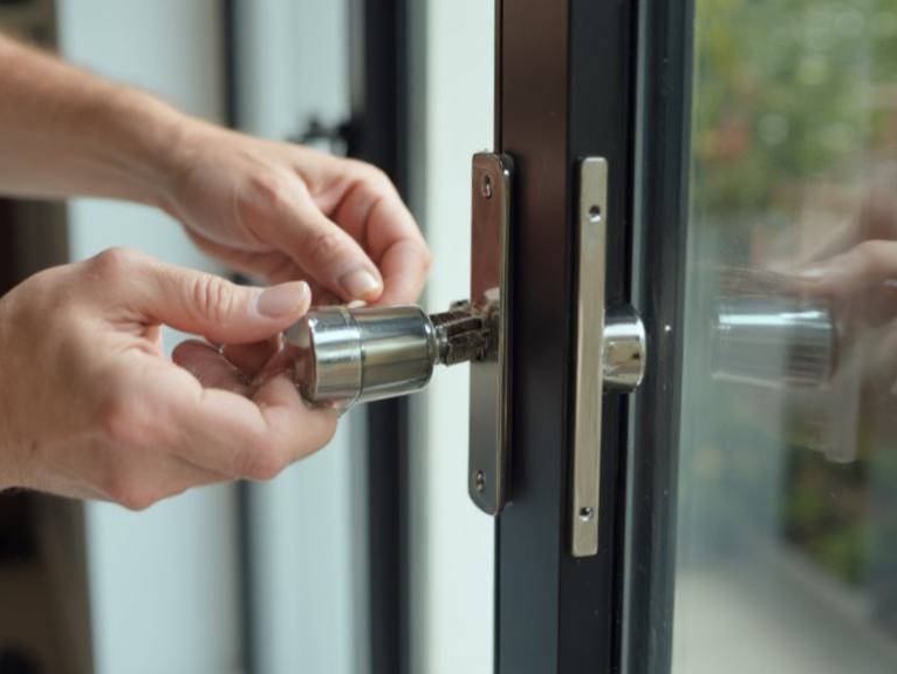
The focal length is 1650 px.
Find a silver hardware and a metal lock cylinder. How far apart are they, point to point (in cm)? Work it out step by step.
Silver hardware: pixel (588, 354), depth ~ 65.7 cm
Metal lock cylinder: pixel (375, 351), depth ~ 67.5 cm
Gap across the image ~ 8.5 cm
Depth gap = 67.5 - 65.7 = 1.8 cm
Distance = sqrt(gap across the image**2 + depth gap**2) = sqrt(8.5**2 + 1.8**2) = 8.7 cm
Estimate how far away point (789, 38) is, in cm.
65.3
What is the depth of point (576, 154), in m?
0.652
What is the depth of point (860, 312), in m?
0.626
